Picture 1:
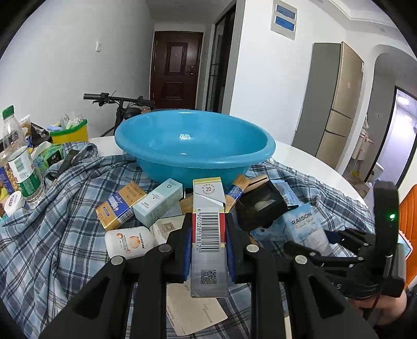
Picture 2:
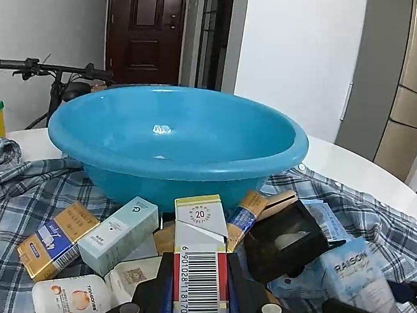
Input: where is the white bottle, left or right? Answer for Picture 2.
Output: left
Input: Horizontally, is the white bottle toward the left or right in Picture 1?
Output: left
